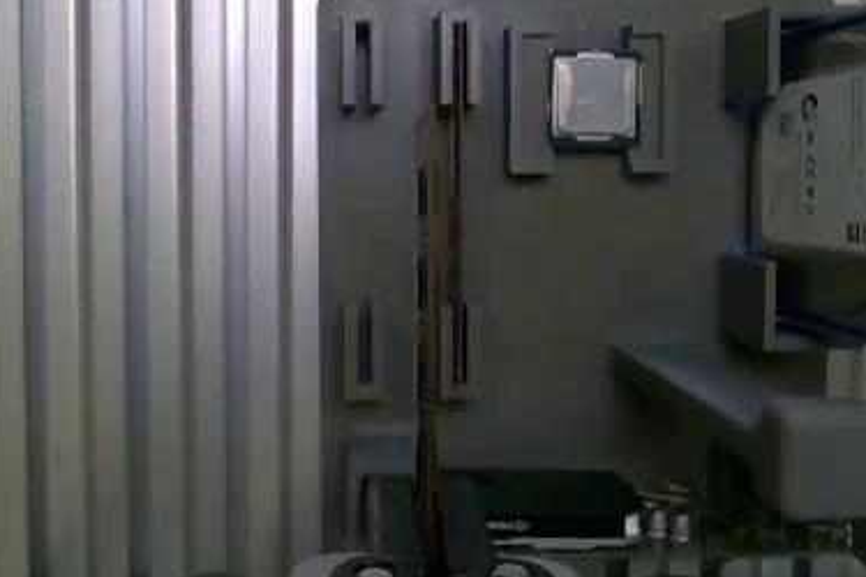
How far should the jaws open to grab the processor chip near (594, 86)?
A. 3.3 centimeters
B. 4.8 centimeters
A

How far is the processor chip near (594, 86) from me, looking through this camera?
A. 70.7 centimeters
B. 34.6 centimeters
B

